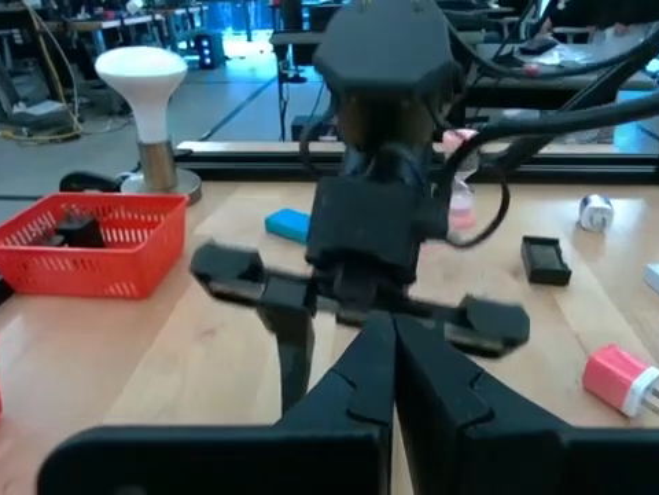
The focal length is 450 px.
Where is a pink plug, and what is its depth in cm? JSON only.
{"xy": [621, 378], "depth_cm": 27.0}
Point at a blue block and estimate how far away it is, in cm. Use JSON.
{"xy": [287, 222], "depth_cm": 47.8}
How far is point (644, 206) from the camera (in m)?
0.53
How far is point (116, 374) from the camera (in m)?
0.31
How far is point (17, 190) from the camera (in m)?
2.72
